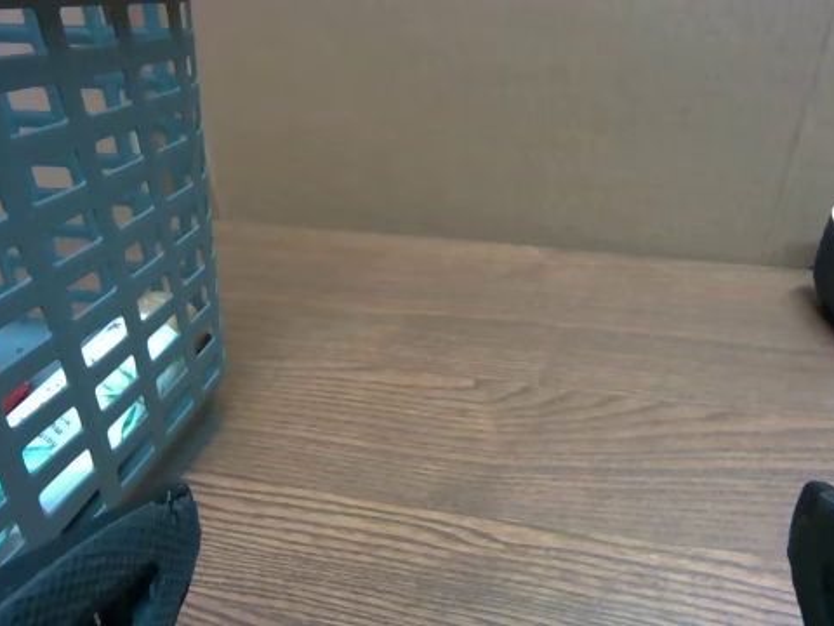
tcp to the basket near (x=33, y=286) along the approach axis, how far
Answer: 10.5 centimetres ahead.
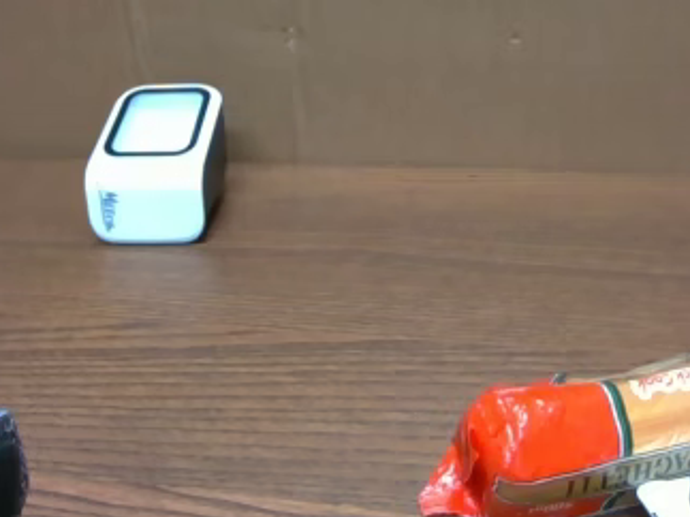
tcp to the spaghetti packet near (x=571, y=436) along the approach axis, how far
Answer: 12.9 centimetres ahead.
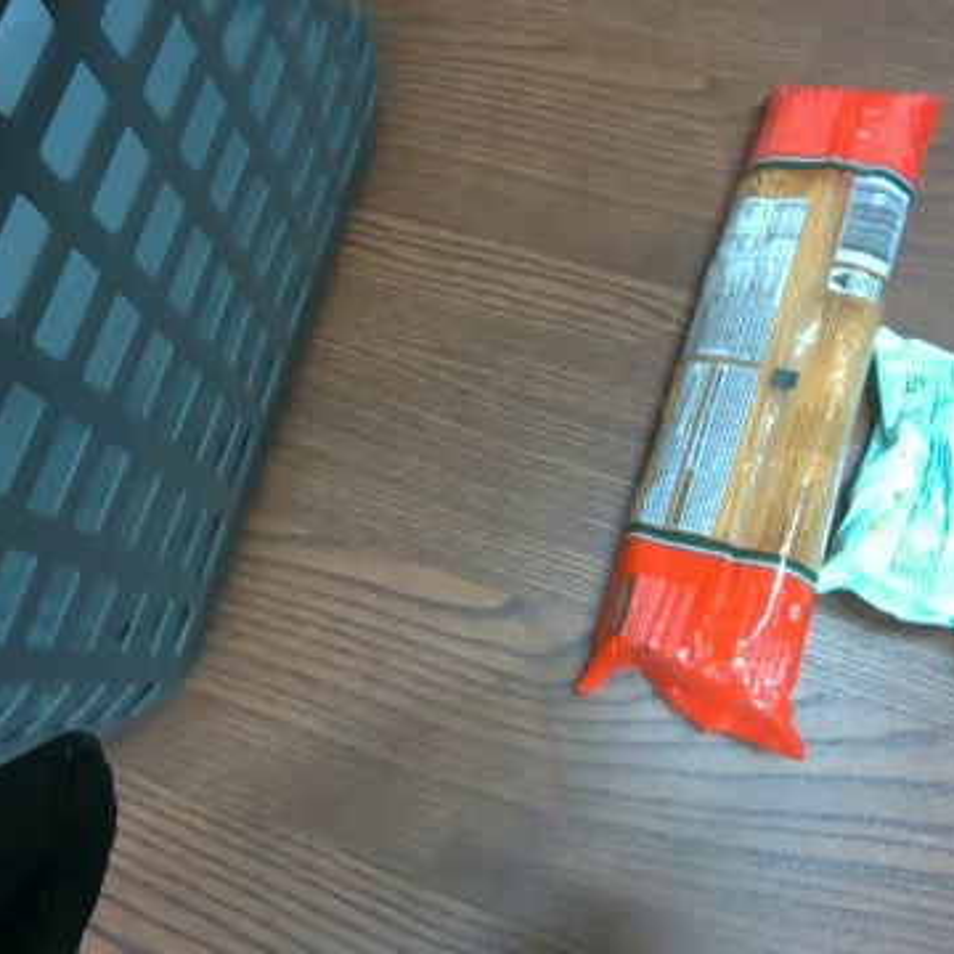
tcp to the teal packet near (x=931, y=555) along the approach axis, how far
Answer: 21.7 centimetres ahead.
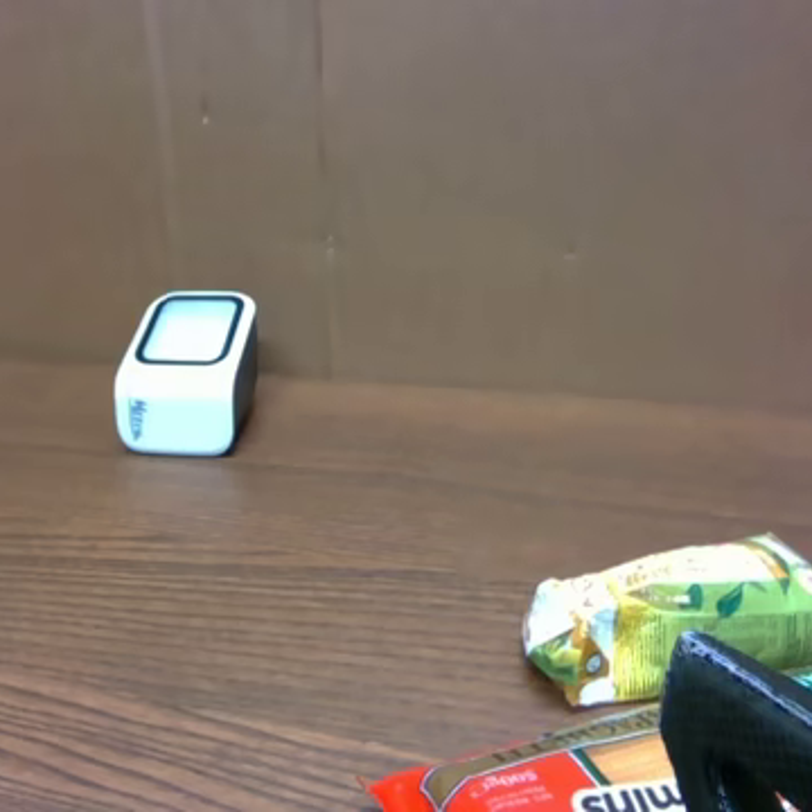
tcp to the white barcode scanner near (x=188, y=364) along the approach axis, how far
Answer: 42.2 centimetres ahead.
